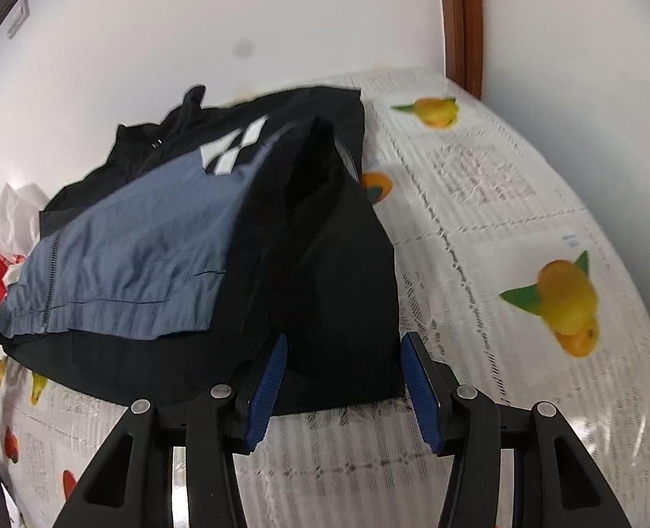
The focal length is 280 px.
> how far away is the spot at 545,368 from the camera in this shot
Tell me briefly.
About 10.8 cm from the camera.
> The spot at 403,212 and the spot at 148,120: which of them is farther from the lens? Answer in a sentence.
The spot at 148,120 is further.
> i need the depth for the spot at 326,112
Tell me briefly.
26.7 cm.
